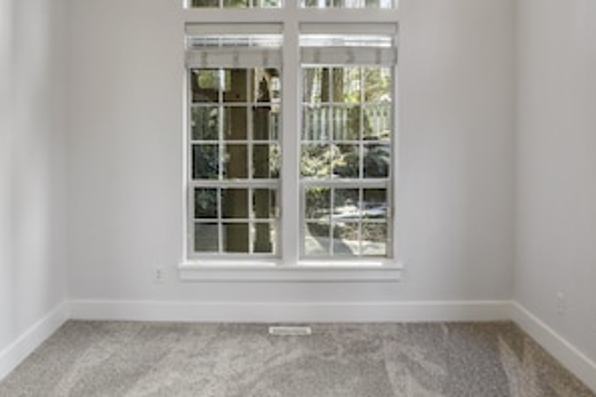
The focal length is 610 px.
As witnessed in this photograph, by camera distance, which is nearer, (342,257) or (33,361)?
(33,361)

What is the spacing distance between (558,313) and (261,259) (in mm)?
1944

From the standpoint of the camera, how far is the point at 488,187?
4.33 metres

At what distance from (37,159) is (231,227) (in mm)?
1399

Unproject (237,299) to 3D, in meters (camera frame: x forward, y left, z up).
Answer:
(4.41, 0.42, -0.69)

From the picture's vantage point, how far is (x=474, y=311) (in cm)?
442

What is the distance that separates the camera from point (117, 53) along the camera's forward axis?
4154 millimetres

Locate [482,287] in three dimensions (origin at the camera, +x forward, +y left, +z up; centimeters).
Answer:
(443, -129, -60)

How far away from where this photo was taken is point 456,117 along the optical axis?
4267 mm

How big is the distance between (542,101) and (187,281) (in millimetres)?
2640

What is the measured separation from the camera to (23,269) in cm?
368

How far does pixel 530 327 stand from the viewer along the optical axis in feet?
13.5

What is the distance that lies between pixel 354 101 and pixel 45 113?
2.08 m

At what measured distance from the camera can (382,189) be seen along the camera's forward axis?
14.5ft

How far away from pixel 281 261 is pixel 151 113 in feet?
4.54

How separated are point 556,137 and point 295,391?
2067 millimetres

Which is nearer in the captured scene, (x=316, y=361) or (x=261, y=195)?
(x=316, y=361)

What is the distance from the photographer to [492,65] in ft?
13.8

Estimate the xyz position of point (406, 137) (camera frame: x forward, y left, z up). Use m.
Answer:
(4.27, -0.75, 0.44)

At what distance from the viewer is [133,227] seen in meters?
4.31
